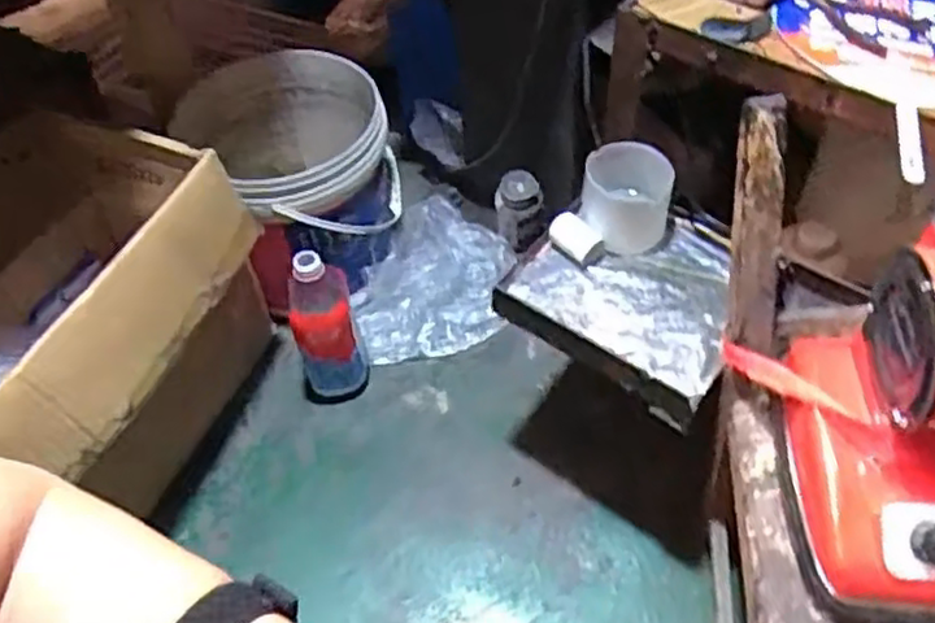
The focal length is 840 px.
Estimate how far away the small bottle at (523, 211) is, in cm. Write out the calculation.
Endpoints: (512, 170), (523, 252)
Physical size ≈ 11.2 cm
Size in pixels = √((523 − 512)² + (252 − 170)²) = 83 px
Distance from the camera = focal length × physical size ÷ size in pixels = 840 × 11.2 ÷ 83 = 113.3 cm
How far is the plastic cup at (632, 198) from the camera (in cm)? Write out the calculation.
Endpoints: (626, 140), (626, 256)
Physical size ≈ 11.8 cm
Size in pixels = 256 − 140 = 116 px
Distance from the camera = focal length × physical size ÷ size in pixels = 840 × 11.8 ÷ 116 = 85.4 cm
